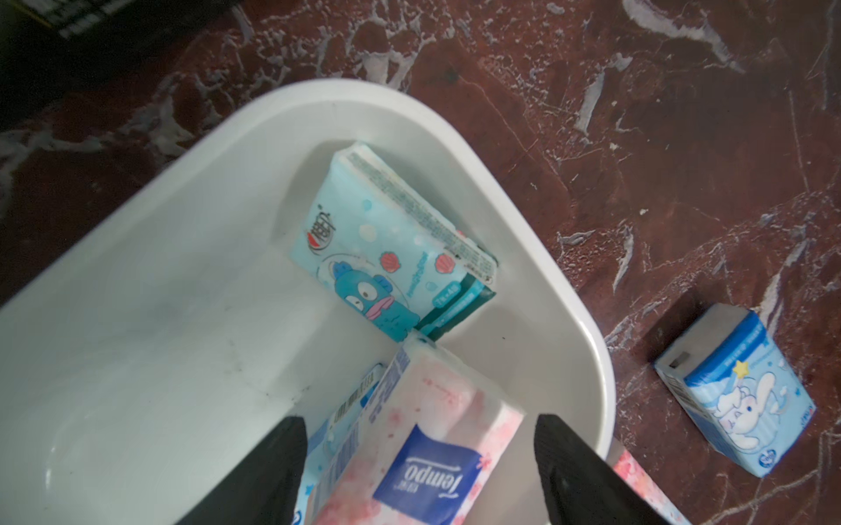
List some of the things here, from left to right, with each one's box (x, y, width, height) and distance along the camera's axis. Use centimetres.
- white plastic bin: [0, 80, 615, 445], 13.9 cm
- blue white tissue pack: [291, 143, 206, 199], 10.6 cm
- light blue tissue pack: [292, 364, 93, 161], 12.7 cm
- blue white tissue pack: [655, 304, 161, 173], 15.7 cm

